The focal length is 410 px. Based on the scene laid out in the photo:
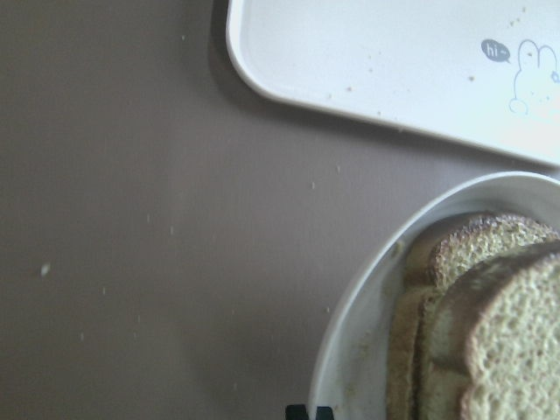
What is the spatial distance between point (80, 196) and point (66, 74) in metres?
0.061

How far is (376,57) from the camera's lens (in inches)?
10.35

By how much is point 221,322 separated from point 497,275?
138mm

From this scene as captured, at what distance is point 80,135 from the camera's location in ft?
0.666

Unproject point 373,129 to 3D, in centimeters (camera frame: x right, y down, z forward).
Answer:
(6.0, -5.3, 26.2)

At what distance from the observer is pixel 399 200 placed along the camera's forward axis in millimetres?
265

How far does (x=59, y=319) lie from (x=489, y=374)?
0.608 feet

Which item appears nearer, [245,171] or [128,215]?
[128,215]

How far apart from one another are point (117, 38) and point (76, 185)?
80 millimetres

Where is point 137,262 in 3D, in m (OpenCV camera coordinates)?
(-0.073, 0.025, 0.208)

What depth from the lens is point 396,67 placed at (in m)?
0.268

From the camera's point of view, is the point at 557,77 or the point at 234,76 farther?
the point at 557,77

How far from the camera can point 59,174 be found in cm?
19.9

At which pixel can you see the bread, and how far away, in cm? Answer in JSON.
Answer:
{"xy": [490, 306], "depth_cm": 13.6}

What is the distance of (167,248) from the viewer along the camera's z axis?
21.4cm

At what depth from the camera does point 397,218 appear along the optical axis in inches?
10.38

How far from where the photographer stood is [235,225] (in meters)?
0.227

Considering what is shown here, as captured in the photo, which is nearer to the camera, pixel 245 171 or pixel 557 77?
pixel 245 171
